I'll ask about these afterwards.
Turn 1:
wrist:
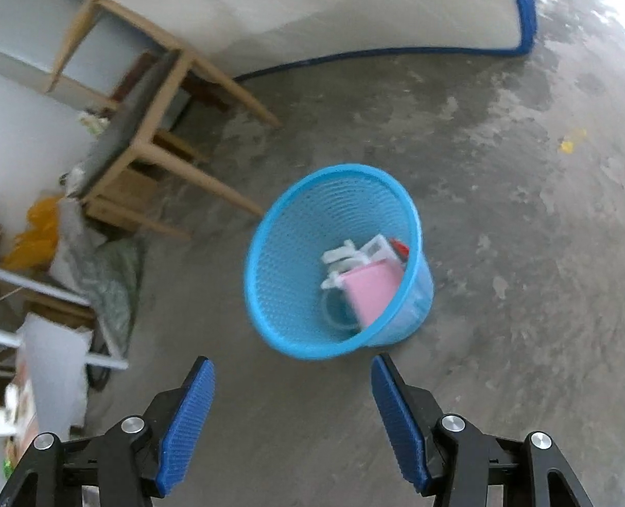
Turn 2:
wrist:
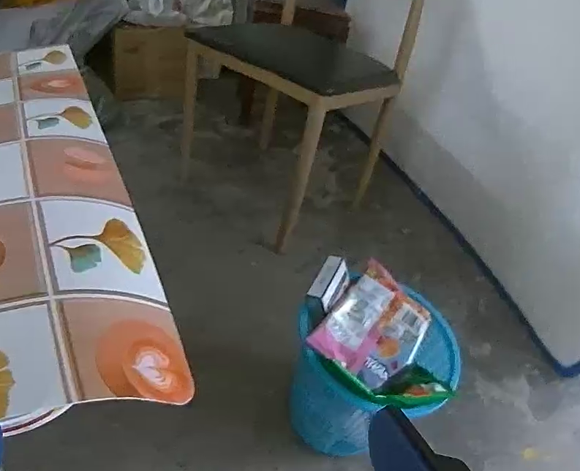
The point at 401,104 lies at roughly 148 centimeters from the camera.
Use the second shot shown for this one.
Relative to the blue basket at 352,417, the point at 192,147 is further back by 71 centimeters.
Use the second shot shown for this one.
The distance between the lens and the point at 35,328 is 18 centimeters.
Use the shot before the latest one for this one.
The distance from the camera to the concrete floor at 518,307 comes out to 38 centimeters.
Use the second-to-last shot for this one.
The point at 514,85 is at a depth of 49 centimeters.
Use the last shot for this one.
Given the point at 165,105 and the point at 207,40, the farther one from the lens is the point at 165,105.
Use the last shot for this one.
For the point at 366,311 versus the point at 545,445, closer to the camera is the point at 366,311.
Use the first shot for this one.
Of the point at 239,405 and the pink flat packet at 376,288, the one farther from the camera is the point at 239,405.
